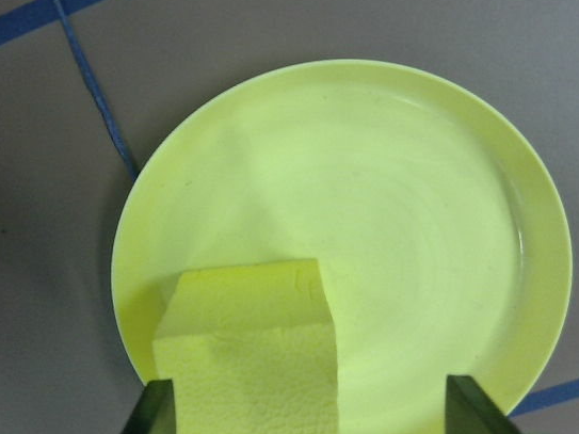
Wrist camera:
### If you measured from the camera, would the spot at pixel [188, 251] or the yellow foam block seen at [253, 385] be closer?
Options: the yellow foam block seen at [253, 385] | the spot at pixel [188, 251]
the yellow foam block seen at [253, 385]

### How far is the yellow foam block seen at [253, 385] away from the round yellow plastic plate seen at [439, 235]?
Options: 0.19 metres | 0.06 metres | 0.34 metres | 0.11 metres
0.11 metres

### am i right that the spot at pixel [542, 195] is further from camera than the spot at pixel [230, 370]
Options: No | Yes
Yes

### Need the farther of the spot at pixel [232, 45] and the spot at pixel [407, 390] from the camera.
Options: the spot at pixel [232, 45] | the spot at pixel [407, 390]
the spot at pixel [407, 390]

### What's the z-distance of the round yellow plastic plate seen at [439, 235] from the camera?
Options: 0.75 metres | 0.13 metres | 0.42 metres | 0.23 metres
0.23 metres

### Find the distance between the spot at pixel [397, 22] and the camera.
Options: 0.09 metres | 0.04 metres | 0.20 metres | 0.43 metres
0.20 metres

